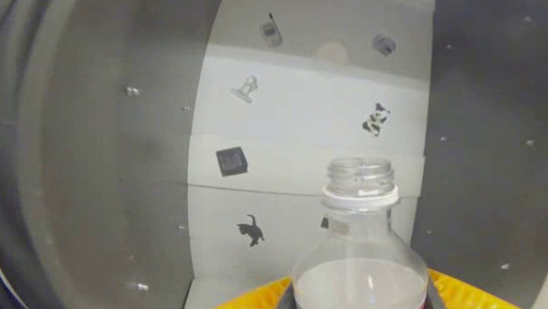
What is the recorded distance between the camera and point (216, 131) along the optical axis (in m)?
0.400

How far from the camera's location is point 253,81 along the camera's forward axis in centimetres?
40.2

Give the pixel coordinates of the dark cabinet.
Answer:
[488, 145]

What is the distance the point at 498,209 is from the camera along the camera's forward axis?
0.826ft

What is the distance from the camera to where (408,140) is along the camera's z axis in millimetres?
423

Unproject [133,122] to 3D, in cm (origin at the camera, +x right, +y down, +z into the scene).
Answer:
(-10.5, -2.3, 19.2)

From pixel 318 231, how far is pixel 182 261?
20.8cm

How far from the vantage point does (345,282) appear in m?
0.099

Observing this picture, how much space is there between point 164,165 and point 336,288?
234 mm

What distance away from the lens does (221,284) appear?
1.328ft

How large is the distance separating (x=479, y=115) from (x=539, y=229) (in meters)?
0.188

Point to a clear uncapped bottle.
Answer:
[360,307]

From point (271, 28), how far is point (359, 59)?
15.0 cm

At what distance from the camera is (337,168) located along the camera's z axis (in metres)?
0.104

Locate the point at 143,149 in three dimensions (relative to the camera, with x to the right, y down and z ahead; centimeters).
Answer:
(-10.9, -0.2, 22.1)

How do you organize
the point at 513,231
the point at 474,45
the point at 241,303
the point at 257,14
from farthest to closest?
the point at 257,14 → the point at 474,45 → the point at 513,231 → the point at 241,303

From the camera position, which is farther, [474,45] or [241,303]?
[474,45]

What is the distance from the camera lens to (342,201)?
10.1 cm

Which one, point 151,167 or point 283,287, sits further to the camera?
point 151,167
